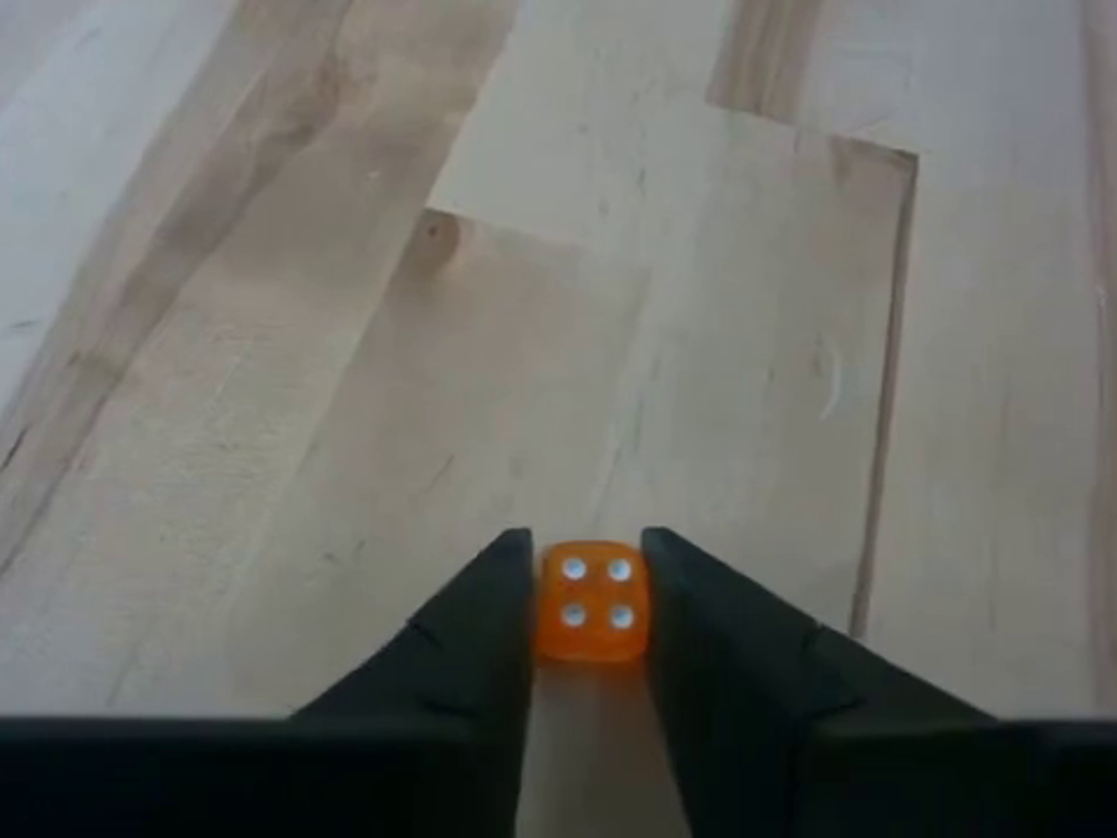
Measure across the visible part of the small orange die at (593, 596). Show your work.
Physical size ~ 1.5 cm
Edge pixels: (593, 541), (593, 664)
Size in pixels = 664 - 541 = 123 px
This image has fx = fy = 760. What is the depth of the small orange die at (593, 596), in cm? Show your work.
Depth = focal length * physical size / size in pixels = 760 * 1.5 / 123 = 9.3 cm
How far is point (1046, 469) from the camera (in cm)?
10.9
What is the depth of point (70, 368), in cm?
11.1
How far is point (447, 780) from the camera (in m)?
0.04
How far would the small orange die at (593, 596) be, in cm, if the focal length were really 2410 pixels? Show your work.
Depth = focal length * physical size / size in pixels = 2410 * 1.5 / 123 = 29.4 cm
